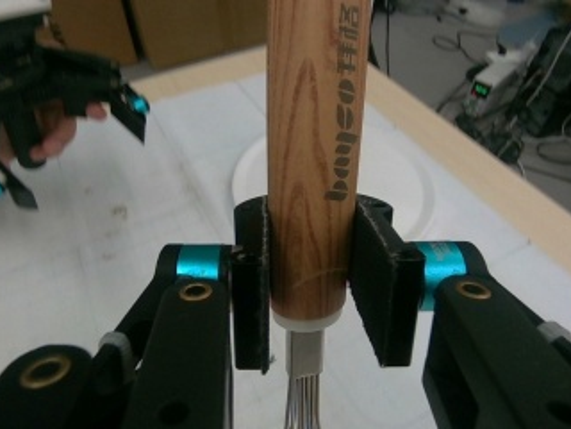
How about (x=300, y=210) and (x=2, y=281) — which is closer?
(x=300, y=210)

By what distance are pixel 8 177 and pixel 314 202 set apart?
0.23m

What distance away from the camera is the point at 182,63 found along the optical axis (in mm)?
1819

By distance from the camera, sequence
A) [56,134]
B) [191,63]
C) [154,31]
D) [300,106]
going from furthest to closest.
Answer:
[191,63]
[154,31]
[56,134]
[300,106]

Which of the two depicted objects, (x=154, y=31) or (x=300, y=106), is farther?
(x=154, y=31)

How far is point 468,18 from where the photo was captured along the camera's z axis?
2136 millimetres

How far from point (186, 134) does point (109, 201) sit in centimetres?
12.7

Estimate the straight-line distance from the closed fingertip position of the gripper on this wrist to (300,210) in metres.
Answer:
0.02

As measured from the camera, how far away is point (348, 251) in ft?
0.32

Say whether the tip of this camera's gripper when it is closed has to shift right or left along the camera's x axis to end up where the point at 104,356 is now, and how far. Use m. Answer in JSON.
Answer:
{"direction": "left", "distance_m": 0.031}

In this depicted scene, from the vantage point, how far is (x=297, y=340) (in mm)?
110

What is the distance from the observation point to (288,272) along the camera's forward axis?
97 mm

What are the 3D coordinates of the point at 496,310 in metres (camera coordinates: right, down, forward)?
(0.034, 0.015, 0.063)

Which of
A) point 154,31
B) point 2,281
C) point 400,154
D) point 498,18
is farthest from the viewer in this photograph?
point 498,18

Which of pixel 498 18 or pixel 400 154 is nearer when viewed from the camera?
pixel 400 154

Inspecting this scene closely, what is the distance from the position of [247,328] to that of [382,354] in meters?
0.03

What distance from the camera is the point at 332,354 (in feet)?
0.97

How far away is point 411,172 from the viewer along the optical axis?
415 millimetres

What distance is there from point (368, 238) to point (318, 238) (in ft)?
0.04

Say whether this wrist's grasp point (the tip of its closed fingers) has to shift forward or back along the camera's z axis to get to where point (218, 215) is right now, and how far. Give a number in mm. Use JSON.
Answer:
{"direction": "forward", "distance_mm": 273}

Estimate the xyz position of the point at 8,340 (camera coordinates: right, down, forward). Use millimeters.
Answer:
(-222, 101, 298)

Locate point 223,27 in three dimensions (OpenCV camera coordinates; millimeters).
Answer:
(-290, -875, 1802)

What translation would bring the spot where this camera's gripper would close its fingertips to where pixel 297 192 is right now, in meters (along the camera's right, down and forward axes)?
(-0.001, -0.012, -0.023)

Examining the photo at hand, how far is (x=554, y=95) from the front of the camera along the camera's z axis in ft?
4.44

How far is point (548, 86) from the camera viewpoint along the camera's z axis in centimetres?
136.1

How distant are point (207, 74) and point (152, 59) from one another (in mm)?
1343
